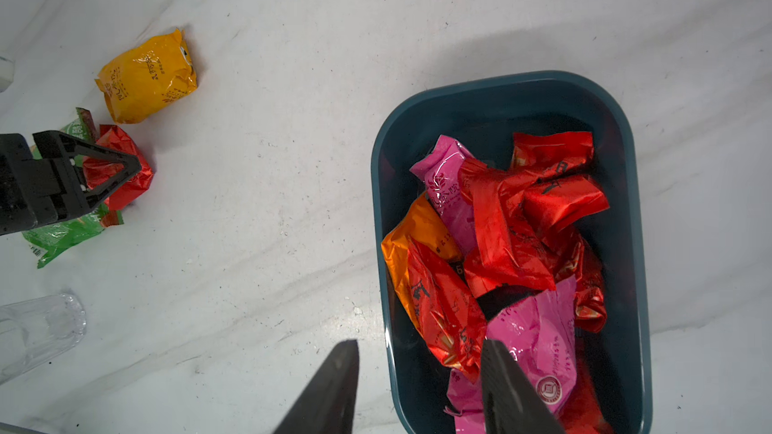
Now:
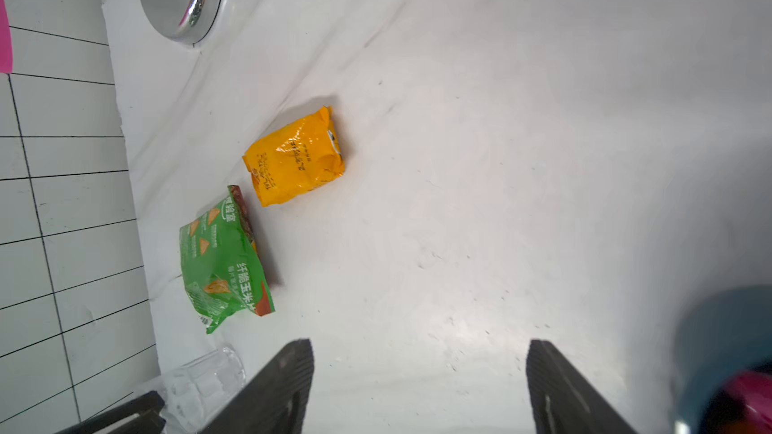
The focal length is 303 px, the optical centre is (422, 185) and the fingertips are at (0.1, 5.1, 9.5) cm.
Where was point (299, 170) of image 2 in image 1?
[153, 80]
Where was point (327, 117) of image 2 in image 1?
[179, 38]
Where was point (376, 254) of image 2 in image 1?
[225, 154]
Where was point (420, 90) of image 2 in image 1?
[258, 20]
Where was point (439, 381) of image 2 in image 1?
[275, 248]
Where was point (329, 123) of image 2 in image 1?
[181, 42]
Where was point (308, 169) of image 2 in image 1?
[161, 79]
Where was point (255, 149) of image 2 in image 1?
[109, 67]
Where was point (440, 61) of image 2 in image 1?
out of view
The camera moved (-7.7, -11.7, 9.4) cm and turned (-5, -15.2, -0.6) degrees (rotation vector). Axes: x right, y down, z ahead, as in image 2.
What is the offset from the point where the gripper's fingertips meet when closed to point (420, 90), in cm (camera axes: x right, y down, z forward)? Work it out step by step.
Match in image 1: (258, 20)
Lens distortion: small, but non-square pixels can throw off triangulation
Depth ≈ 22.3 cm
Right of the camera ≈ -0.1 cm
Down from the camera ≈ -6.6 cm
Offset = (right, down, depth) - fingertips = (-0.1, -6.6, 22.3) - (0.1, 5.1, 9.5) = (-0.2, -11.7, 12.8) cm
If I closed now, would that point be between the fingertips? no
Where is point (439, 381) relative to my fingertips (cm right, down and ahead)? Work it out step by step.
Match in image 1: (275, 248)
Lens distortion: small
Without the rotation = (275, 248) rotated by (5, 15.2, 0.6) degrees = (366, 216)
Parallax in y = 216 - 381 = -165 px
Pixels from centre = 216 - 185 = 31 px
Depth = (focal length · move down - pixels from centre · move ahead) / parallax = (303 · (-11.7) - 31 · 9.4) / (-165) = (-3545.1 - 291.4) / (-165) = -3836.5 / (-165) = 23.3 cm
Right of the camera ≈ 1.3 cm
Down from the camera ≈ 14.1 cm
Offset = (right, down, depth) - fingertips = (1.3, 14.1, 23.3) - (0.1, 5.1, 9.5) = (1.2, 9.0, 13.8) cm
If I closed now, would that point be between the fingertips? no
